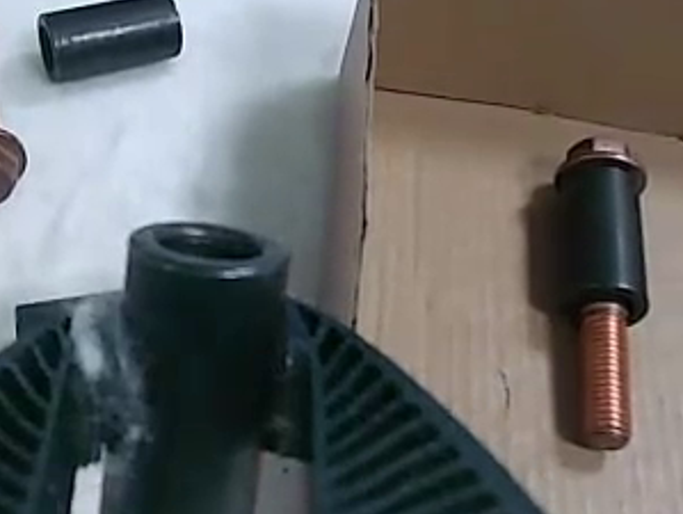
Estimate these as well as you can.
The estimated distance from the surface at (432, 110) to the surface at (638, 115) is 5 centimeters.
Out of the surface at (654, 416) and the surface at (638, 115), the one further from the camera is the surface at (638, 115).
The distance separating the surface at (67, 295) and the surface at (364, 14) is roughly 9 centimeters.
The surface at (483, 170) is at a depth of 27 centimeters.
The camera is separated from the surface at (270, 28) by 29 centimeters.
